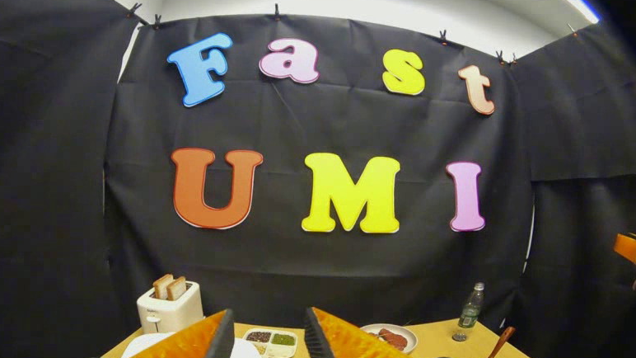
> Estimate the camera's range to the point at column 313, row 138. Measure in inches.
35.7
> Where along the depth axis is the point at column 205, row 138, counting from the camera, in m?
0.849
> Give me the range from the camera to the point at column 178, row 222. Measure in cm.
78.6
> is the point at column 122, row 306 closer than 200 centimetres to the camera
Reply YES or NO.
YES
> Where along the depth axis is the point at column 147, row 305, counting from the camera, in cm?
44.9
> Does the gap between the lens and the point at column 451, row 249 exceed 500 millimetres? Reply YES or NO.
YES
